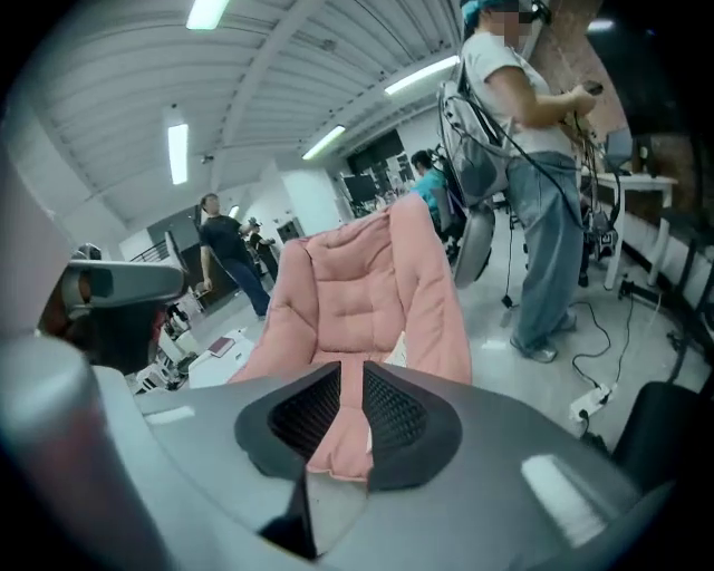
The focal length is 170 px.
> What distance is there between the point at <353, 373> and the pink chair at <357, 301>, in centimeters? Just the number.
24.6
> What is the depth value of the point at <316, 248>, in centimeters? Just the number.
67.3
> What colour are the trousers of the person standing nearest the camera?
Blue
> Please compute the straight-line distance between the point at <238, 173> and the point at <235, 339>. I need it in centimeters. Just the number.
341.1
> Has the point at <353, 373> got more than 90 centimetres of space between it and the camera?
Nope.
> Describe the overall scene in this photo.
A fisheye view from a gripper shows a padded pink chair in a large indoor workspace with long ceiling lights. A person wearing a backpack stands on the right holding a device, while other people are in the background. Cables and a power strip lie on the pale floor.
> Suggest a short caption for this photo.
Gripper's view of a busy workspace
